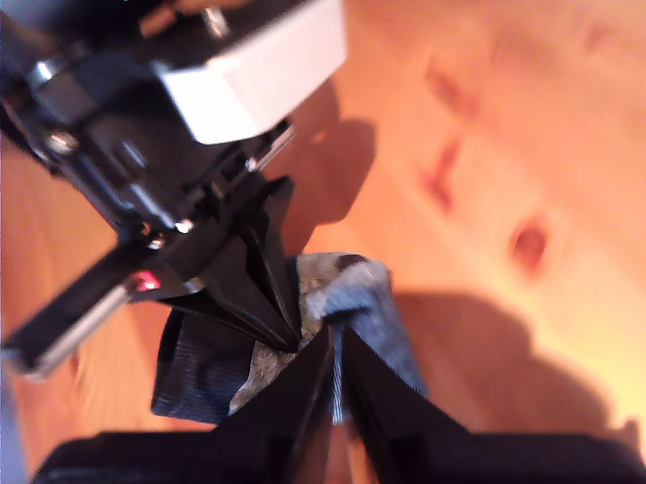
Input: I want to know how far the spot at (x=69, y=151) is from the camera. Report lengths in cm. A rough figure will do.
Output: 16 cm or so.
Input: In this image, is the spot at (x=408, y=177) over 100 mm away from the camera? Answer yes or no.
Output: Yes.
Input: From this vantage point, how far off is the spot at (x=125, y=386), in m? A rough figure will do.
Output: 0.26 m from the camera.
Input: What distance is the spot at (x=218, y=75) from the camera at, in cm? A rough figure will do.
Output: Looks like 11 cm.
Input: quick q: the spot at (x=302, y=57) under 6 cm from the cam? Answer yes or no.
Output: No.
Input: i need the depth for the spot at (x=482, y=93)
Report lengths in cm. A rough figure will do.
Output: It's roughly 28 cm from the lens.
